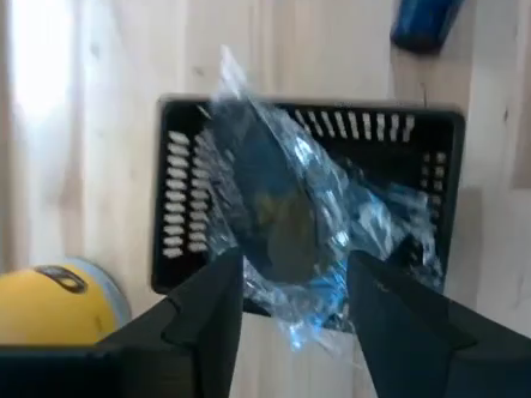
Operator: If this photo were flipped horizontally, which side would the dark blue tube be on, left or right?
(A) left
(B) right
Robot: (A)
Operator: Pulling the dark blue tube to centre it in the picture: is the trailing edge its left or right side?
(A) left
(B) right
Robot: (B)
